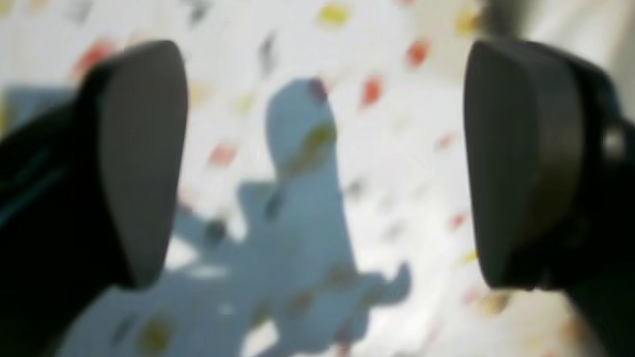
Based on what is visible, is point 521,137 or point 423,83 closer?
point 521,137

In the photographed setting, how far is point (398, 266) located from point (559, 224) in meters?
0.13

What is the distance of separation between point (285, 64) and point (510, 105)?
0.13m

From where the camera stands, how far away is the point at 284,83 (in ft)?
0.68

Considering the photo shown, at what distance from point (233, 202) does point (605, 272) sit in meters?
0.14

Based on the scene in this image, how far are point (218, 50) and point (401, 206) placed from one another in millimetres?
85

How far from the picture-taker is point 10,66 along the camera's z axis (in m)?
0.20

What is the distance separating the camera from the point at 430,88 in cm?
21.1

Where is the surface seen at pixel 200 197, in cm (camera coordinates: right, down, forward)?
(-3.9, 0.6, 20.0)

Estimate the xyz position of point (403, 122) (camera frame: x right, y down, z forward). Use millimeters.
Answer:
(31, -21, 209)

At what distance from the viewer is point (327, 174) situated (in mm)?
204

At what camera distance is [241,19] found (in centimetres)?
20.7

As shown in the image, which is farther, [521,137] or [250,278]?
[250,278]

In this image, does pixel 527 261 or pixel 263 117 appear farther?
pixel 263 117

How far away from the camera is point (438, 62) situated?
212 millimetres

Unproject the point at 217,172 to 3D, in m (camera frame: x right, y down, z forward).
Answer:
(-0.034, -0.003, 0.201)

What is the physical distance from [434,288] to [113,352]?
0.351 ft

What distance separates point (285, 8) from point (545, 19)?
0.10 metres

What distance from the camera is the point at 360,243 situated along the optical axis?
20.3 centimetres

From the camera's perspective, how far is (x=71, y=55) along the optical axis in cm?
20.0

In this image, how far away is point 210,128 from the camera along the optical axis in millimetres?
202
